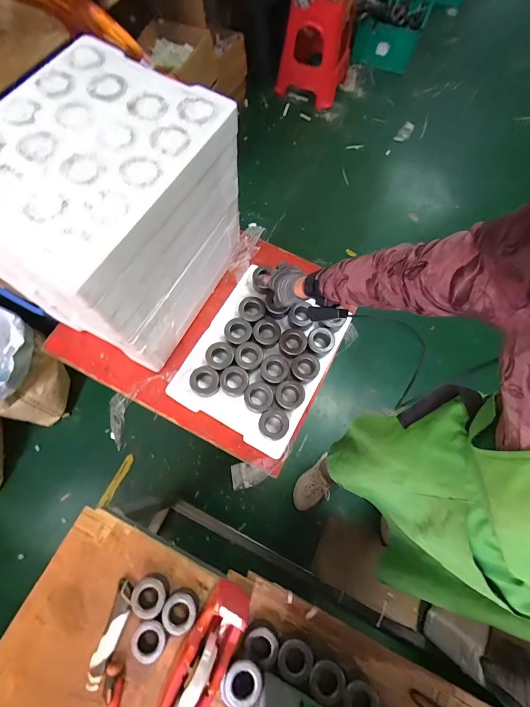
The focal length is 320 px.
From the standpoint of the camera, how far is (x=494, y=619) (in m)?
0.48

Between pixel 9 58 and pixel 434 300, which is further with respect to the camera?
pixel 9 58

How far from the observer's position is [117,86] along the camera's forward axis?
18.83 inches

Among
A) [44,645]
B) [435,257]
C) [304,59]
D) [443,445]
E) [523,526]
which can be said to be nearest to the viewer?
[523,526]

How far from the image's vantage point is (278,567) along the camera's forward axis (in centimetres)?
112.7

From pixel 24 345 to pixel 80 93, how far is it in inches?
34.44

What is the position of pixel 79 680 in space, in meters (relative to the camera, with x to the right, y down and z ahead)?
(-0.320, 0.563, 0.553)

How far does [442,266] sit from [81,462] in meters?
1.42

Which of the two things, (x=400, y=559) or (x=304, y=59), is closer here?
(x=400, y=559)

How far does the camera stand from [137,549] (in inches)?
24.84

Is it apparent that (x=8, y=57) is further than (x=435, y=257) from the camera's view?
Yes

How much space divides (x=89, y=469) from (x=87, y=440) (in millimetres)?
112

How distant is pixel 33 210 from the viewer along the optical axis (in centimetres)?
40.3

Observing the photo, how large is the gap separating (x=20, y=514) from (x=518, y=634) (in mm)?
1491

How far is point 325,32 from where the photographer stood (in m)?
1.70

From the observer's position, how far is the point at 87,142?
436 mm

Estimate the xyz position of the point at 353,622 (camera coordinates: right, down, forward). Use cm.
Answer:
(29.8, 90.8, 108.3)

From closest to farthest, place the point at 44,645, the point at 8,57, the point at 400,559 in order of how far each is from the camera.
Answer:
the point at 44,645, the point at 400,559, the point at 8,57

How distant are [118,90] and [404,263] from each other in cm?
48.8

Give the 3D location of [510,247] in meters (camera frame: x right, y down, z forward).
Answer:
(0.179, -0.077, 0.233)

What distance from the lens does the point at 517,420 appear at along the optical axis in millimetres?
246

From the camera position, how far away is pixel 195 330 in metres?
0.74

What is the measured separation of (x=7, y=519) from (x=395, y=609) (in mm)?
1431
